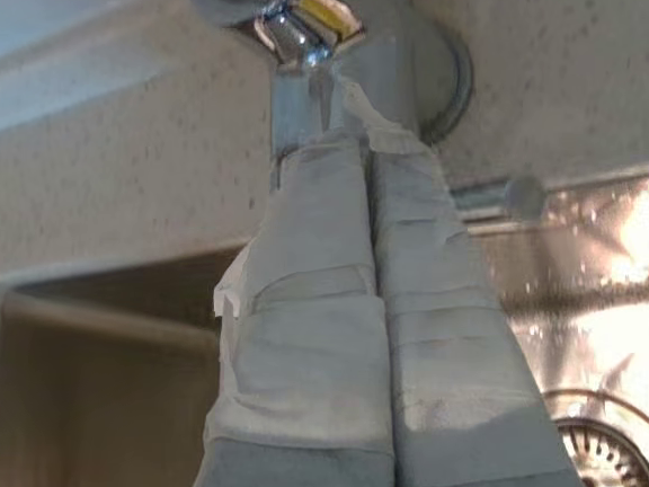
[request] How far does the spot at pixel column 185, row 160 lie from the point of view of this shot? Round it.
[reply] Roughly 13in from the viewpoint.
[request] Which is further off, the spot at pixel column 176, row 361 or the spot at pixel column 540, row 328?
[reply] The spot at pixel column 176, row 361 is farther.
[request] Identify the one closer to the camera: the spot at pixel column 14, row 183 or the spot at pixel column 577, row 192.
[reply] The spot at pixel column 577, row 192, by the look of it.
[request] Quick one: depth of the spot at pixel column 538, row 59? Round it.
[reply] It's roughly 10in from the lens.
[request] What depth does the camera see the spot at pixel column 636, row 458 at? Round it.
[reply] It's about 16in away.
